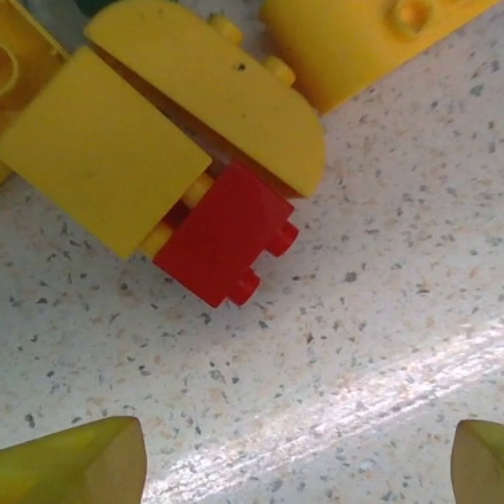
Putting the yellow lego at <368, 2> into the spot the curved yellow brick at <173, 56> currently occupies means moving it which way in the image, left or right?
left
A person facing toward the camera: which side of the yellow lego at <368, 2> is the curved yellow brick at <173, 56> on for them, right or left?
right
